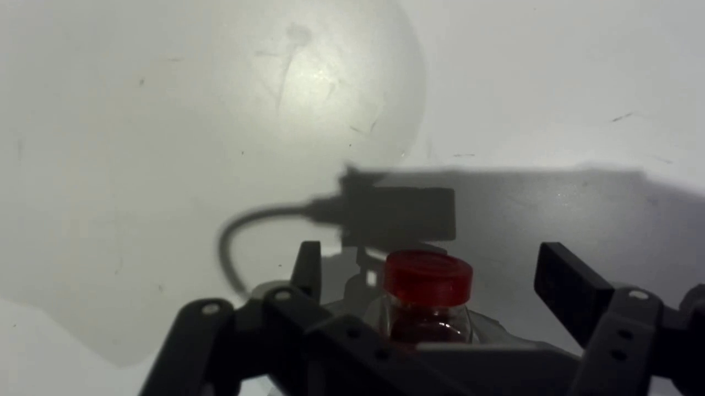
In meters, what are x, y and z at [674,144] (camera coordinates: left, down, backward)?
(-0.169, -0.029, -0.213)

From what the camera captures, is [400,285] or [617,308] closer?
[617,308]

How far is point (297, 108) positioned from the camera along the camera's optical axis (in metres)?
0.220

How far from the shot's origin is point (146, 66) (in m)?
0.220

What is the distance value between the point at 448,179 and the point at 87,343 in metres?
0.238

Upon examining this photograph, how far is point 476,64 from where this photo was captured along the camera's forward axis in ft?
0.695

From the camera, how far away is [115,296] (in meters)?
0.242

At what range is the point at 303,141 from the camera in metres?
0.222

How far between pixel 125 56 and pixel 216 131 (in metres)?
0.062

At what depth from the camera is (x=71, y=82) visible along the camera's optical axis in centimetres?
22.3

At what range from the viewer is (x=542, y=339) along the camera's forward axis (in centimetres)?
23.4

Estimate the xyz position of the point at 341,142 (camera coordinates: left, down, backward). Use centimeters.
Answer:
(0.7, -3.2, -22.1)

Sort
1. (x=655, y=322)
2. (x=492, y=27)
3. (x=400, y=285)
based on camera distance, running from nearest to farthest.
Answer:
(x=655, y=322) < (x=400, y=285) < (x=492, y=27)

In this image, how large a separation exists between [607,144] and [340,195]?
5.73 inches

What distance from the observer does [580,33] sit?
0.207 meters

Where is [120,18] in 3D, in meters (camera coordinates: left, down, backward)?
(0.125, -0.097, -0.217)

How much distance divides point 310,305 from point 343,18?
0.524ft

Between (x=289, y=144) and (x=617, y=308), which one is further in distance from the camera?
(x=289, y=144)

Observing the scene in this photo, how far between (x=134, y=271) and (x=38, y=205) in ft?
0.217

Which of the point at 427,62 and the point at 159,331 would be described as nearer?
the point at 427,62

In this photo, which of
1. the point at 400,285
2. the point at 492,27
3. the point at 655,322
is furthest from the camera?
the point at 492,27

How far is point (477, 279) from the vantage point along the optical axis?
0.755ft

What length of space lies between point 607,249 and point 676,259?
3.8 centimetres
